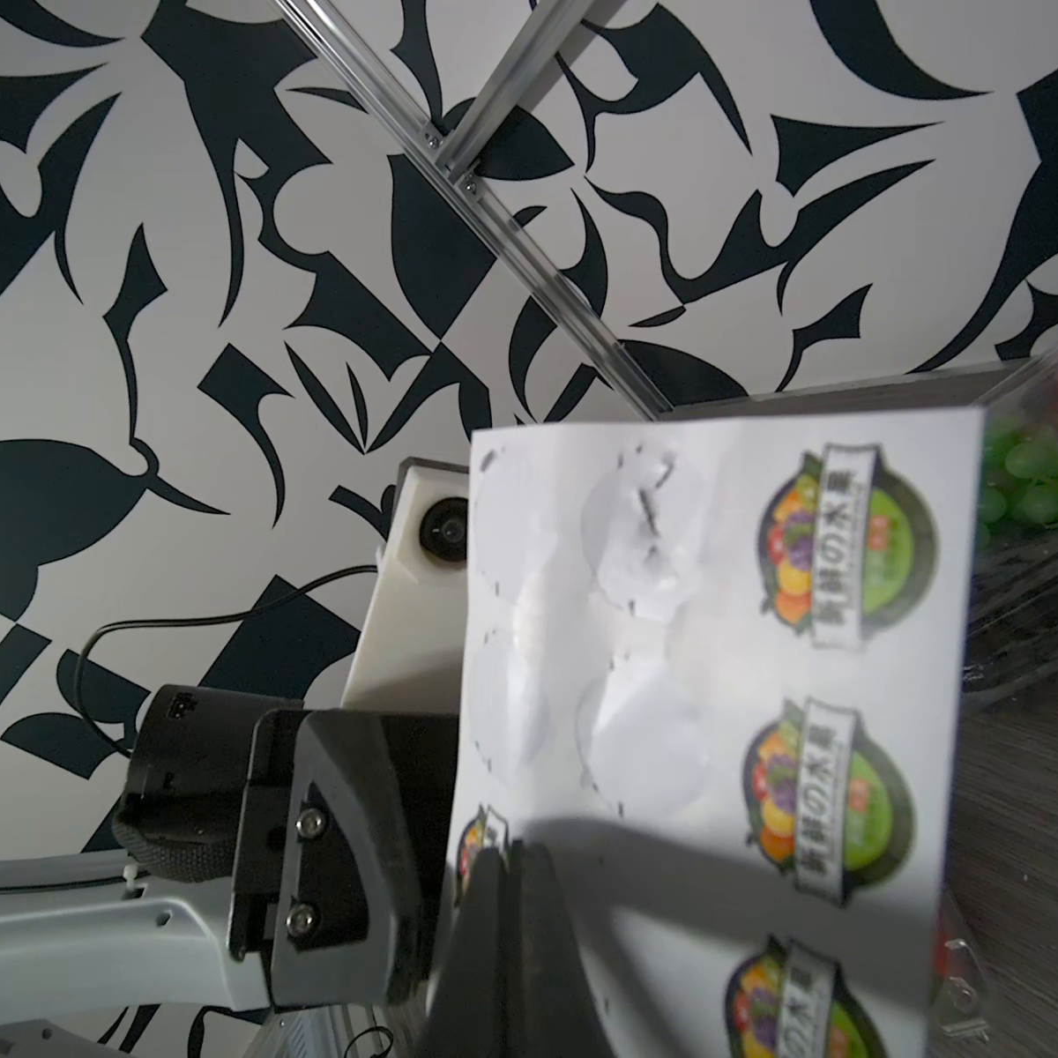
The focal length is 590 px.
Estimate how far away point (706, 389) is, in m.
0.769
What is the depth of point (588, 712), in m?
0.095
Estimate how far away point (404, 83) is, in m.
0.641
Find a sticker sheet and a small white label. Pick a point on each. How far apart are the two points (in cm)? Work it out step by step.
Sticker sheet: pixel (710, 685), depth ≈ 8.4 cm
Small white label: pixel (851, 465), depth ≈ 7.1 cm
Gap across the image ≈ 3.1 cm
Depth gap = 8.4 - 7.1 = 1.3 cm
Total distance = √(gap across the image² + depth gap²) = √(3.1² + 1.3²) = 3.4 cm
